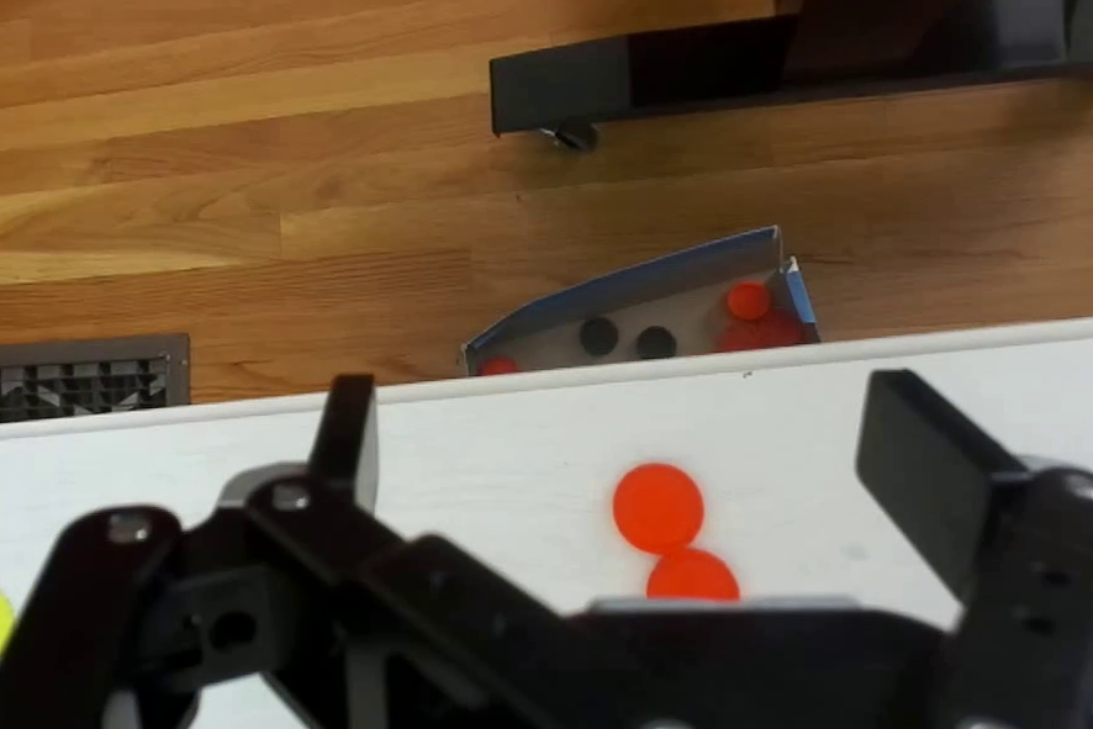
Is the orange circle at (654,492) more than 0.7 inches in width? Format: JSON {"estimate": true}
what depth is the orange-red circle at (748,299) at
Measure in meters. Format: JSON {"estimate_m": 0.692}
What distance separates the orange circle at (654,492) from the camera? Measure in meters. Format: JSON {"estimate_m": 0.321}
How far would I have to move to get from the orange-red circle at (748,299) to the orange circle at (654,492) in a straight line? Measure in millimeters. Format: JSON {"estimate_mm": 407}
